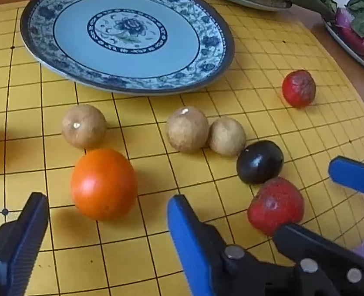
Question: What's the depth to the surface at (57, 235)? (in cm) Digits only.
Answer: 11.4

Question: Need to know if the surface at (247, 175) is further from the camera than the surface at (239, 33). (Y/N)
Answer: N

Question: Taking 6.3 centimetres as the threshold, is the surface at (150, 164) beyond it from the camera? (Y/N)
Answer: Y

